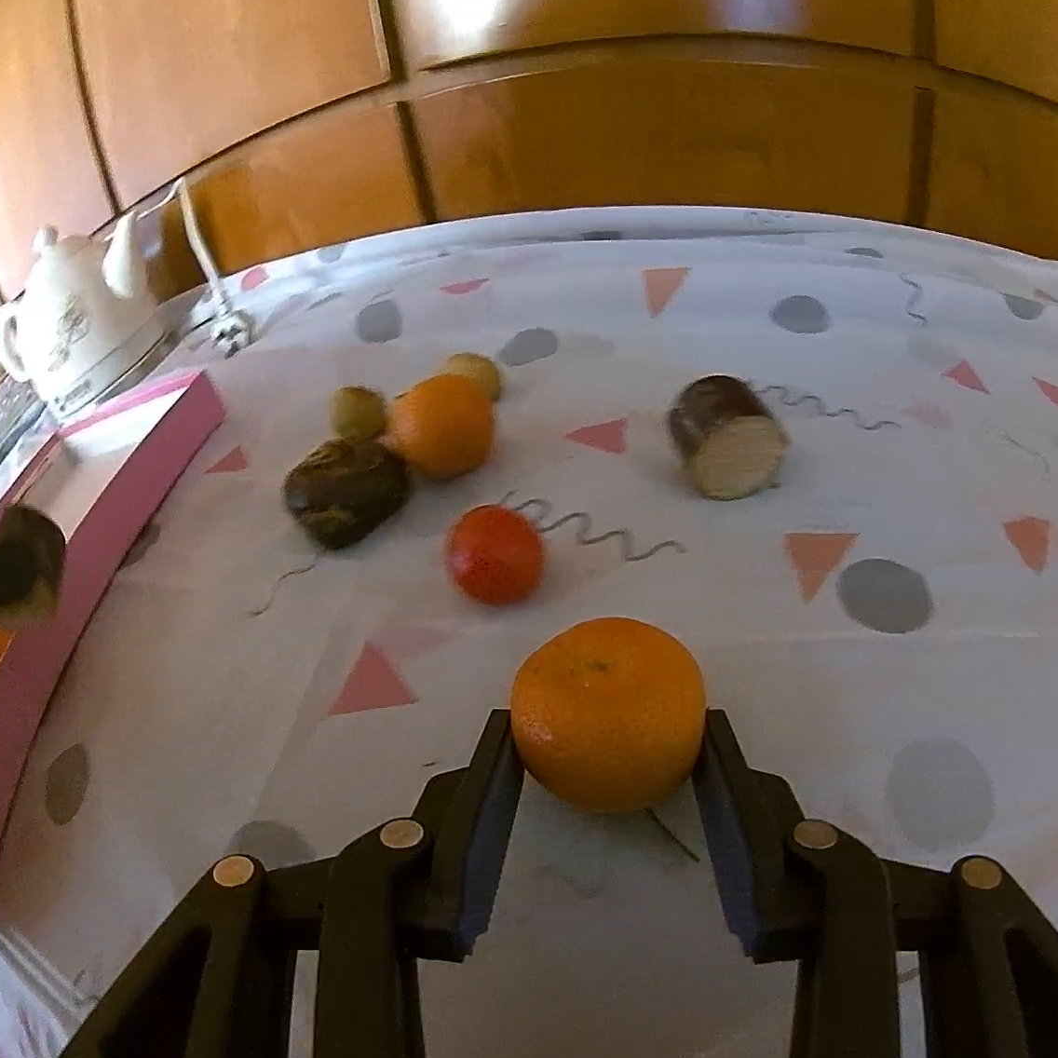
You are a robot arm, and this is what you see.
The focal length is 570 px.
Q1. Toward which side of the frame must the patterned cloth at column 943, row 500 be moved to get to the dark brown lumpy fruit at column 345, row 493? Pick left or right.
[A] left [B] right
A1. A

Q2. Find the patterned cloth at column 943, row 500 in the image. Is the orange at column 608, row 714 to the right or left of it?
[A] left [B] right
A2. A

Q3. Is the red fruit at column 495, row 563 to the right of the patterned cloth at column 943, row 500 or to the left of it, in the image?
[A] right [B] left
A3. B

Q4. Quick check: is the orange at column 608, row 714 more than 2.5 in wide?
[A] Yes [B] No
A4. B

